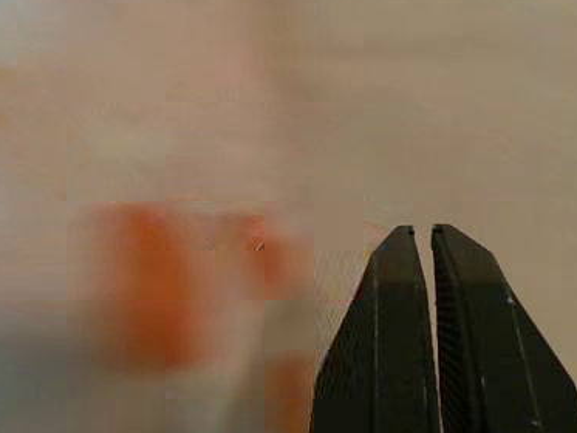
Q: Looking at this photo, what's the depth of pixel (483, 251)?
(A) 4 cm
(B) 1 cm
(C) 2 cm
(D) 9 cm
A: (D) 9 cm
Q: Guess how far pixel (447, 356) is from the lens.
(A) 9 cm
(B) 14 cm
A: (A) 9 cm
Q: Find the distance between pixel (325, 415) and the camera.
(A) 13 cm
(B) 7 cm
(C) 23 cm
(D) 4 cm
A: (B) 7 cm
Q: Checking: how far is pixel (355, 421) from my camera right now?
(A) 7 cm
(B) 5 cm
A: (A) 7 cm
Q: Not the pixel distance, the real one: how far is pixel (483, 251) from pixel (461, 357)?
(A) 4 cm
(B) 2 cm
A: (B) 2 cm
Q: From the viewpoint of this shot, is pixel (461, 357) under 20 cm away?
(A) Yes
(B) No
A: (A) Yes
Q: Not the pixel distance, the real one: how far is pixel (396, 350) from pixel (355, 421)? (in centimetres) A rough figure will do.
A: 1 cm.
